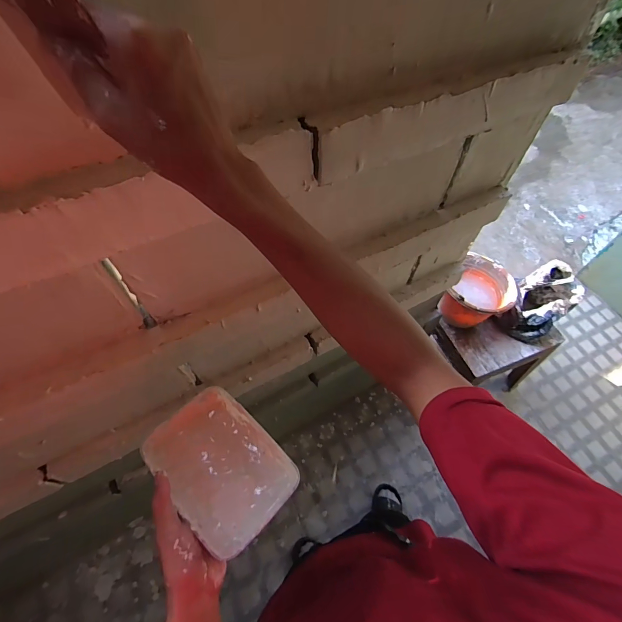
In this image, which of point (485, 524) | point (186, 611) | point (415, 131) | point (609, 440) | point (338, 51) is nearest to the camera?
point (485, 524)

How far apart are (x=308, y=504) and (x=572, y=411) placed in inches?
50.43

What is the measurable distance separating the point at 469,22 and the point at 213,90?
0.339 metres

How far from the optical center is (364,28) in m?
0.364

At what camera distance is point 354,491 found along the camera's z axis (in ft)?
4.566

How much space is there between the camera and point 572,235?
212.9cm

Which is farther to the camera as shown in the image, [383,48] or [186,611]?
[383,48]

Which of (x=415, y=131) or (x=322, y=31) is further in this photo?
(x=415, y=131)

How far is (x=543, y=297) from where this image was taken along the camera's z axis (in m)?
1.269

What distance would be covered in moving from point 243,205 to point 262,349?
0.590 meters

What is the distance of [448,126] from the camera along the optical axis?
19.17 inches

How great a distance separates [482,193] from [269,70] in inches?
22.79

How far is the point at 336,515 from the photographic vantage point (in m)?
1.338

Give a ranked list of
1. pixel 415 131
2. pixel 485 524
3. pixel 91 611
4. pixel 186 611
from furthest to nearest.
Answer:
pixel 91 611 → pixel 415 131 → pixel 186 611 → pixel 485 524

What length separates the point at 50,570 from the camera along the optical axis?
1.224m

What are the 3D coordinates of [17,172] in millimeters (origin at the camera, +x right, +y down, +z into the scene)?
(-280, -133, 337)

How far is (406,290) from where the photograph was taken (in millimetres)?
933

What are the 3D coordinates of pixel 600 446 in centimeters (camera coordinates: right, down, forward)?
(126.5, 58.9, 143.0)

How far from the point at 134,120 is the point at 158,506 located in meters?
0.348

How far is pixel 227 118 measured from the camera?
1.223 feet

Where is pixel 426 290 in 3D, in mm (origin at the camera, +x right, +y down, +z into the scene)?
(335, -59, 965)

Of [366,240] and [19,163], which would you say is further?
[366,240]

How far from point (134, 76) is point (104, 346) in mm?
453
